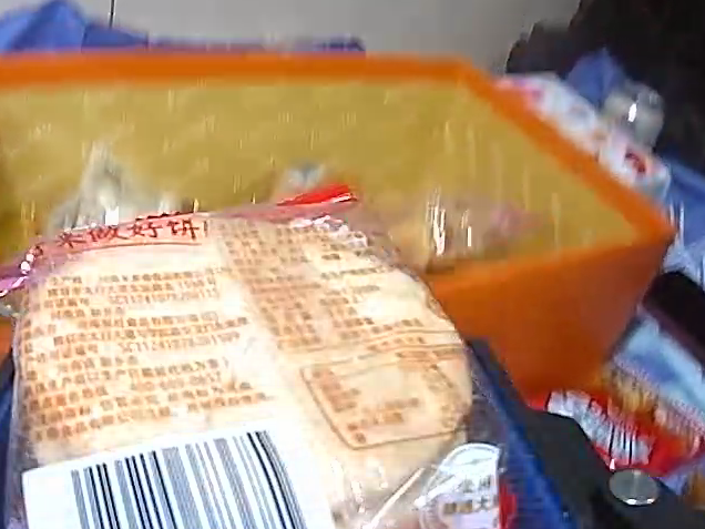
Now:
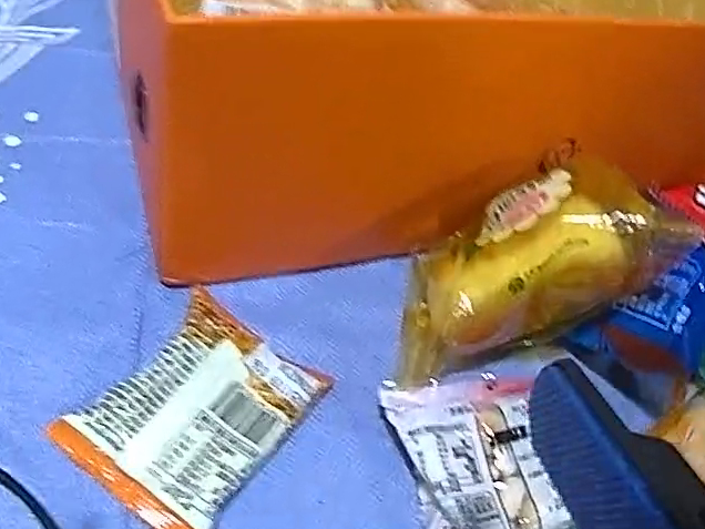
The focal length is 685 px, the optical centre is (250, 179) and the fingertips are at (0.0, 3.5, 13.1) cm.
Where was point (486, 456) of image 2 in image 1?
out of view
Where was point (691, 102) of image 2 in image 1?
[548, 315]
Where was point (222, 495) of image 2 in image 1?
out of view
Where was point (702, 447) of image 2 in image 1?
out of view
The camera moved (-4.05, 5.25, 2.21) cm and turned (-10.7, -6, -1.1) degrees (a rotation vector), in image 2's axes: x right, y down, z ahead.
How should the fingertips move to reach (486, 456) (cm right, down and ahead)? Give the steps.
In image 1: out of view, so can't triangulate
Estimated depth ~ 19.8 cm
Right of the camera ~ 7.6 cm
Down from the camera ~ 8.9 cm
Offset = (right, down, depth) - fingertips = (7.6, 8.9, 19.8) - (0.0, 3.5, 13.1) = (7.6, 5.4, 6.7) cm
Between the fingers? no
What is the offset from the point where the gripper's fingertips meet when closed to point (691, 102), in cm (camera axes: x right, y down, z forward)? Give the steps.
In image 1: (548, 315)
Lens distortion: too large to triangulate
Estimated depth ~ 26.2 cm
Right of the camera ~ 19.9 cm
Down from the camera ~ -3.5 cm
Offset = (right, down, depth) - fingertips = (19.9, -3.5, 26.2) - (0.0, 3.5, 13.1) = (19.9, -7.0, 13.1) cm
Between the fingers? no
